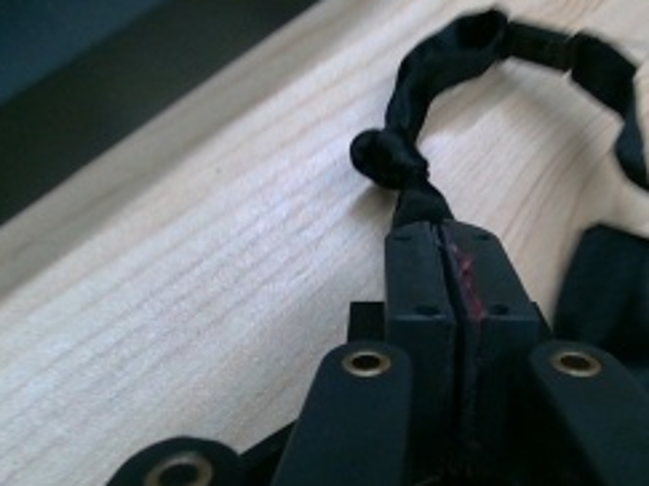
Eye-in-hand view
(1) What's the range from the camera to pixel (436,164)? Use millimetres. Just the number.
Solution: 136
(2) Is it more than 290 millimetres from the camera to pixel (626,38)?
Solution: no
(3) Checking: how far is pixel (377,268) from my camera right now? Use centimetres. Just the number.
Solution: 12.6
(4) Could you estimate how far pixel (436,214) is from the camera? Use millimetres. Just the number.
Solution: 109
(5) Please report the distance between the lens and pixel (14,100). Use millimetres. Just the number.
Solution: 110
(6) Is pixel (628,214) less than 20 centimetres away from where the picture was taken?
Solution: yes
